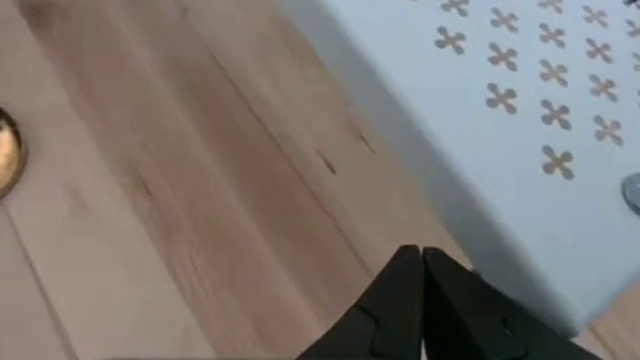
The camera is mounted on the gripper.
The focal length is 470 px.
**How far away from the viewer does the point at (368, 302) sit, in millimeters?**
It's roughly 74 millimeters from the lens.

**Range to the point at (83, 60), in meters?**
Roughly 0.275 meters from the viewpoint.

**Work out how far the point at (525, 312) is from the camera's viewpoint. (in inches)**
The point at (525, 312) sits about 2.6 inches away.

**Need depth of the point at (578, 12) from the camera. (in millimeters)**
Its depth is about 100 millimeters.

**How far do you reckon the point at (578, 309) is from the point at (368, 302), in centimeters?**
3.3 centimeters or so.

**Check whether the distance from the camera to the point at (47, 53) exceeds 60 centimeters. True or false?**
False.

